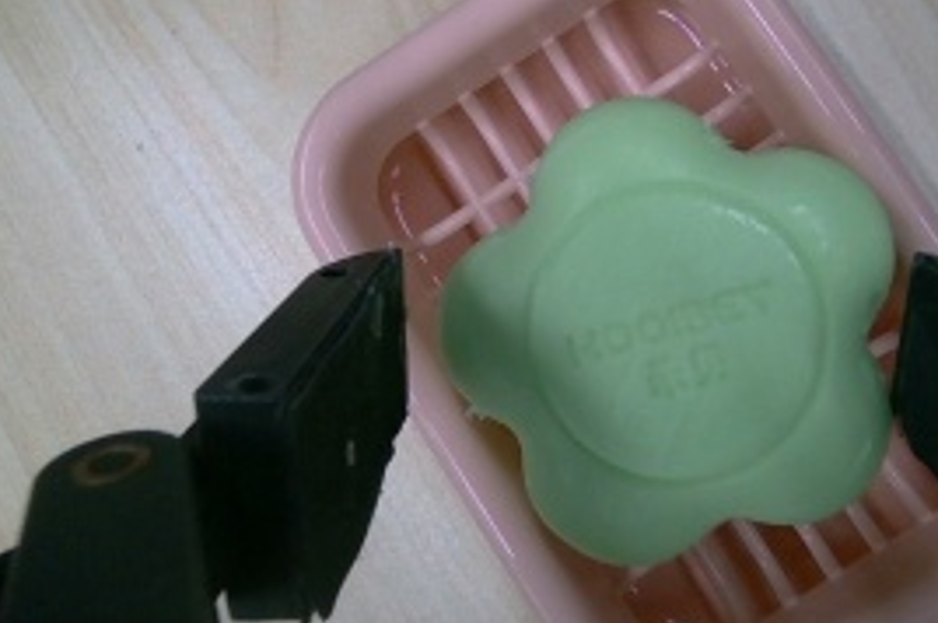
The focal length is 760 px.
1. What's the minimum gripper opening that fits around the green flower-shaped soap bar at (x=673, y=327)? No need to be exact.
Somewhere near 56 mm.
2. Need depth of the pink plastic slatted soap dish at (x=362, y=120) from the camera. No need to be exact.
The camera is 124 mm from the pink plastic slatted soap dish at (x=362, y=120).
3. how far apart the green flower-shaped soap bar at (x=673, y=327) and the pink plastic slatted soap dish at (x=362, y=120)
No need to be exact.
It's about 62 mm.
